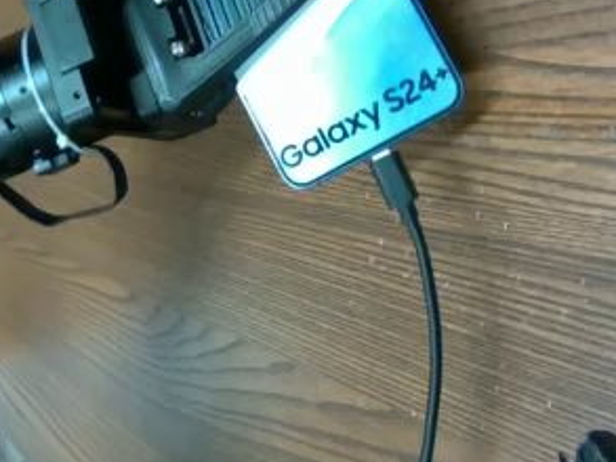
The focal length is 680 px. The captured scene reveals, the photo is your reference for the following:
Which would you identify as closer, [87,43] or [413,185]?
[87,43]

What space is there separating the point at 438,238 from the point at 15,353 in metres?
0.600

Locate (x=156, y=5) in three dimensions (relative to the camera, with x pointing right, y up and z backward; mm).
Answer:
(-55, 82, -241)

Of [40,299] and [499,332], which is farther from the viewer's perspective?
[40,299]

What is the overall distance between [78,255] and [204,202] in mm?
209

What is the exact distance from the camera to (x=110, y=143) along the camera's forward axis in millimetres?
508

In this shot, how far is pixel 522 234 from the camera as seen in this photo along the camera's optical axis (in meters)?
0.271

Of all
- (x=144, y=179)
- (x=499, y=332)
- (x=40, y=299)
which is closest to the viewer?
(x=499, y=332)

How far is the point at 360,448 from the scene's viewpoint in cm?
35.2

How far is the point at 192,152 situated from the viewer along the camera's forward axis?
0.428m

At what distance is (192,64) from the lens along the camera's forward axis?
246 millimetres

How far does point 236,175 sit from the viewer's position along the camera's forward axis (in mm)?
398

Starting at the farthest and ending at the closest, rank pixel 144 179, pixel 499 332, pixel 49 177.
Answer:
pixel 49 177 → pixel 144 179 → pixel 499 332

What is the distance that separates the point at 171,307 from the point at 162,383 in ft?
0.205

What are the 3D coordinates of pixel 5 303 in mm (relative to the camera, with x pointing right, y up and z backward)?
(-347, -83, -754)

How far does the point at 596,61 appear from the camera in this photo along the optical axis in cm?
24.2

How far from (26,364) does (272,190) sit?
1.570ft

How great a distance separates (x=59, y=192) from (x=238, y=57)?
39.5 cm

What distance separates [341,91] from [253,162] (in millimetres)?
129

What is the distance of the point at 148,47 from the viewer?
0.808 feet

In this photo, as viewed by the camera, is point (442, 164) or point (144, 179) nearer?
point (442, 164)

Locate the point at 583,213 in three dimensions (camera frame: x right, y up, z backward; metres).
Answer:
(0.097, 0.007, -0.252)

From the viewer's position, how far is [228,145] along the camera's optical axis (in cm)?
39.9
